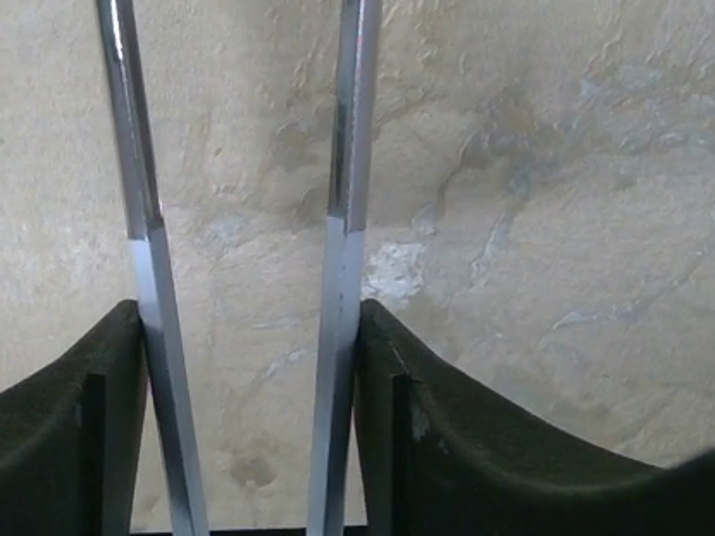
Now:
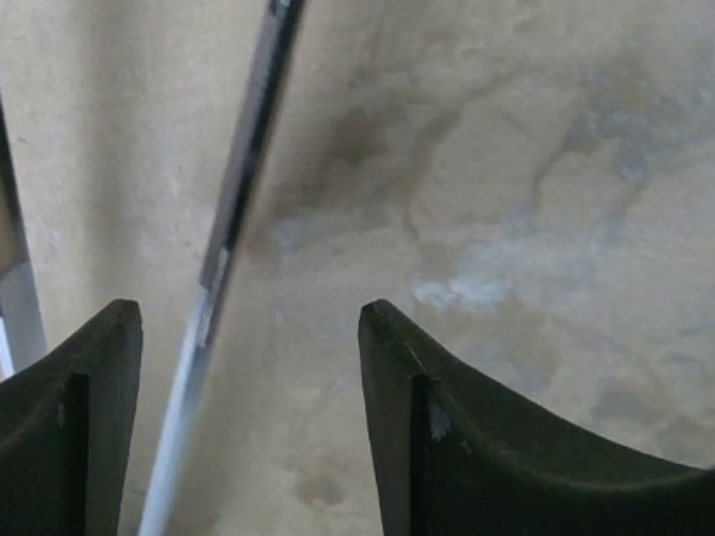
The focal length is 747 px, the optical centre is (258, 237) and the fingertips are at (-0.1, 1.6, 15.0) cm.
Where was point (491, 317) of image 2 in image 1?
[404, 310]
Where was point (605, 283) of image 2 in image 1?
[497, 280]
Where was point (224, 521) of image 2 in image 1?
[162, 502]
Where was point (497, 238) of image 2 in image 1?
[408, 239]
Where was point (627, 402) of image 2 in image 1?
[518, 387]
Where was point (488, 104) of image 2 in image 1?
[401, 124]
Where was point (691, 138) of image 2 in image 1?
[564, 159]
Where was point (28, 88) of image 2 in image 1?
[9, 95]
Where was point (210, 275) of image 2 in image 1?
[161, 267]
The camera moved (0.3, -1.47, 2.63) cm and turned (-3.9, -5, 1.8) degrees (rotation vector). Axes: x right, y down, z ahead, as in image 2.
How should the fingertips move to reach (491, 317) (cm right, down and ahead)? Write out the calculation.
Same point in image 1: (404, 310)
Lens distortion: small
Without the rotation = (404, 310) rotated by (3.9, 5, -1.8) degrees = (474, 254)
Parallax in y = 254 - 317 = -63 px
Pixels from centre = 254 - 237 = 17 px
Depth = (focal length · move down - pixels from centre · move ahead) / parallax = (747 · (-1.47) - 17 · 2.63) / (-63) = (-1098.09 - 44.71) / (-63) = -1142.8 / (-63) = 18.1 cm
Right of the camera = (x - centre x) · depth / focal length = (491 - 258) · 18.1 / 747 = 5.6 cm
Down from the camera = (y - centre y) · depth / focal length = (317 - 237) · 18.1 / 747 = 1.9 cm
Offset = (right, down, depth) - fingertips = (5.6, 1.9, 18.1) - (-0.1, 1.6, 15.0) = (5.7, 0.3, 3.1) cm
Between the fingers? no
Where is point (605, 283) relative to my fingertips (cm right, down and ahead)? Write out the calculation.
Same point in image 1: (497, 280)
Lens distortion: small
Without the rotation = (497, 280) rotated by (3.9, 5, -1.8) degrees = (571, 221)
Parallax in y = 221 - 283 = -62 px
Pixels from centre = 221 - 237 = -16 px
Depth = (focal length · move down - pixels from centre · move ahead) / parallax = (747 · (-1.47) - (-16) · 2.63) / (-62) = (-1098.09 - (-42.08)) / (-62) = -1056.01 / (-62) = 17.0 cm
Right of the camera = (x - centre x) · depth / focal length = (605 - 258) · 17.0 / 747 = 7.9 cm
Down from the camera = (y - centre y) · depth / focal length = (283 - 237) · 17.0 / 747 = 1.0 cm
Offset = (right, down, depth) - fingertips = (7.9, 1.0, 17.0) - (-0.1, 1.6, 15.0) = (8.0, -0.6, 2.0) cm
Between the fingers? no
